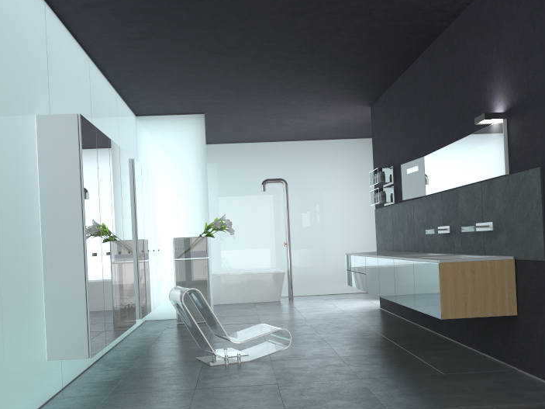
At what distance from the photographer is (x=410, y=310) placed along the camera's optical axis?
34.6 feet

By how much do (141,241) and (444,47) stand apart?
485 centimetres

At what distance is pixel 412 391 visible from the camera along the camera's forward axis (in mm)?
5768

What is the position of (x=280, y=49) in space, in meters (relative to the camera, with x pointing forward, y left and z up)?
(8.90, -0.10, 1.98)

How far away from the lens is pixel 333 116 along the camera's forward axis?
13859 millimetres

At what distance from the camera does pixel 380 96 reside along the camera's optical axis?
12.1 metres

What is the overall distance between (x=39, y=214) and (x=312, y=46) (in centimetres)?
427

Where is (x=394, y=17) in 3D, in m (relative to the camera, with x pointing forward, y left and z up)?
(7.83, -1.37, 2.10)

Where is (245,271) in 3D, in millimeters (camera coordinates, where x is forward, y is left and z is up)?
(16550, 654, -1612)

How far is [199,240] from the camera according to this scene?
11.9 metres

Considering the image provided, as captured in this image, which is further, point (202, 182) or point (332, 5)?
point (202, 182)

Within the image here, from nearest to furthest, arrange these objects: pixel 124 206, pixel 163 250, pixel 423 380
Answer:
pixel 423 380, pixel 124 206, pixel 163 250

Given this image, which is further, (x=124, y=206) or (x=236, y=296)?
(x=236, y=296)

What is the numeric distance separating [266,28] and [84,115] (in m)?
2.41

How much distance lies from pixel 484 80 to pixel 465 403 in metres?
3.44

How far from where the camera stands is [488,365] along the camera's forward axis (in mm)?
6722

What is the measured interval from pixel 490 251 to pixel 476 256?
21cm

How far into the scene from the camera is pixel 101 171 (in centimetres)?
712

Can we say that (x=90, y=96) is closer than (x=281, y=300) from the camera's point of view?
Yes

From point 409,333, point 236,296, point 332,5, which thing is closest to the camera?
point 332,5

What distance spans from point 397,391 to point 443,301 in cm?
106

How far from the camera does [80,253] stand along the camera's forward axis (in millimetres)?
6224

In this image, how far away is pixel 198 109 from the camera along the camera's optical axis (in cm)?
1254
